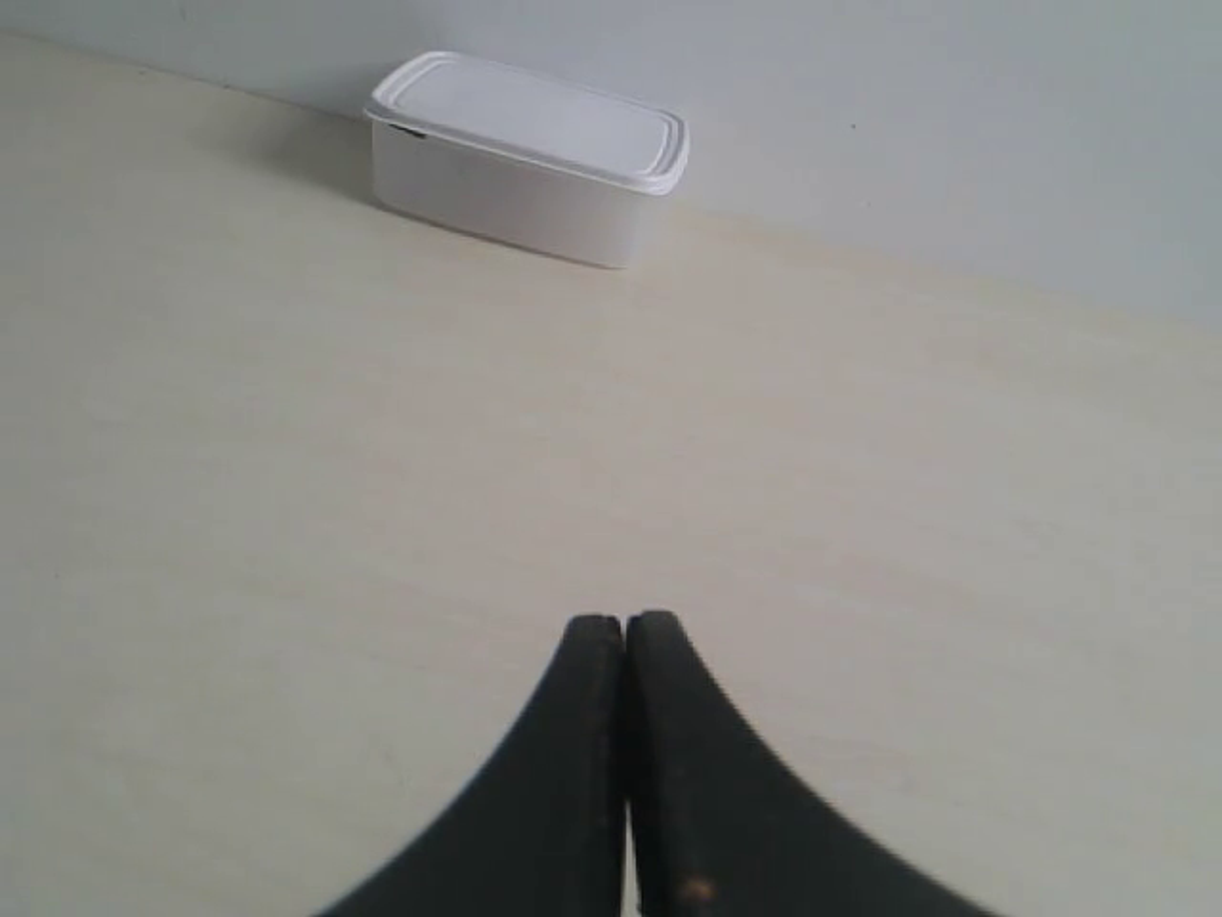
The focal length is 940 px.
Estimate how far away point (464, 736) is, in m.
0.306
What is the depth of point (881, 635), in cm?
38.0
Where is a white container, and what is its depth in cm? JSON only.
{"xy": [520, 157], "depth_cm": 53.2}
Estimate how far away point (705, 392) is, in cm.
48.9
